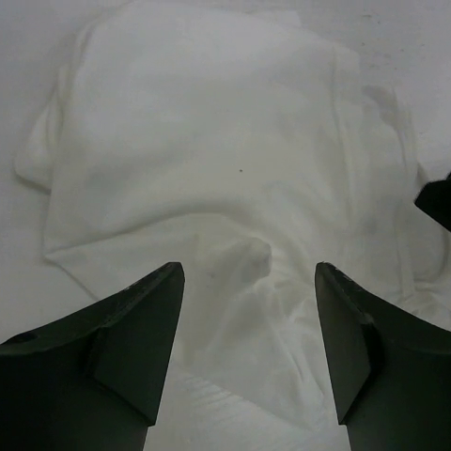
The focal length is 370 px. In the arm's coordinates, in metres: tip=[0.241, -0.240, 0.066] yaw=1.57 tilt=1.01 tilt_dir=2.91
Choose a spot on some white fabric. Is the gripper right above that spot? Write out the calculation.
White fabric: pixel (208, 140)
Going straight down, the gripper lands at: (217, 269)
Offset right in the image ≈ -0.006 m
Offset up in the image ≈ 0.071 m
Image right, in the arm's axes = (cos(yaw), sin(yaw)) = (cos(1.57), sin(1.57)) = (0.001, 1.000)
Image up, in the arm's axes = (-sin(yaw), cos(yaw)) = (-1.000, 0.001)
Move = offset right × image right + offset up × image up = -0.006 × (0.001, 1.000) + 0.071 × (-1.000, 0.001) = (-0.071, -0.006) m
Goal = tip + move = (0.241, -0.240) + (-0.071, -0.006) = (0.170, -0.246) m
Distance to move = √((-0.071)² + (-0.006)²) = 0.071 m
Lined up (within 0.02 m)? 0.071 ≥ 0.02, so no
